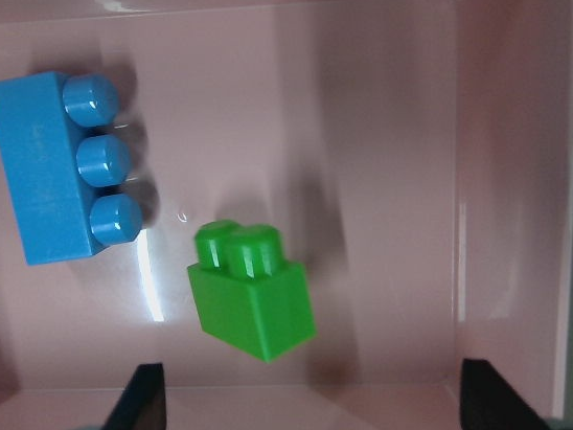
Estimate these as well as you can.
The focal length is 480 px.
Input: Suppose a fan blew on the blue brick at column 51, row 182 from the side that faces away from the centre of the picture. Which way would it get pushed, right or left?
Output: Right
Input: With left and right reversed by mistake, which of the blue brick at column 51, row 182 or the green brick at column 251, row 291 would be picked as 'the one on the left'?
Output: The green brick
